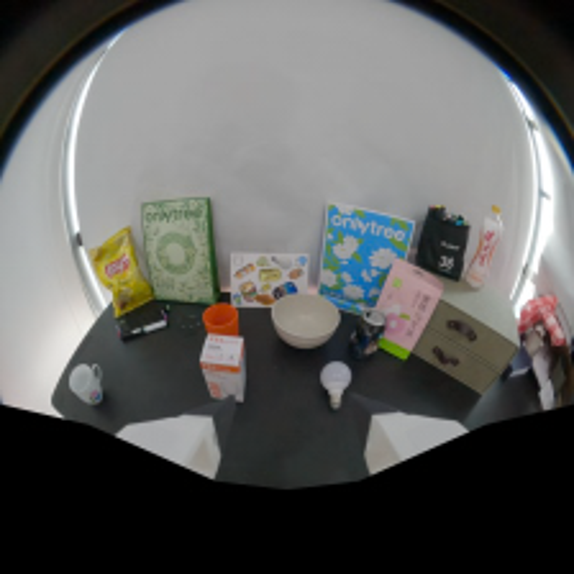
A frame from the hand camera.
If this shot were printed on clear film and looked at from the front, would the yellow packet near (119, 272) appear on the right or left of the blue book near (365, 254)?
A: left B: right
A

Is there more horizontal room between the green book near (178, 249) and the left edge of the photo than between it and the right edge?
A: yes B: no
B

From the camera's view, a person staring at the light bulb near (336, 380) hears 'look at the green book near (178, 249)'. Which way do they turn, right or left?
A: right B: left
B

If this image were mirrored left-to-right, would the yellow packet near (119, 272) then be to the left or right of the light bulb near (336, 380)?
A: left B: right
B

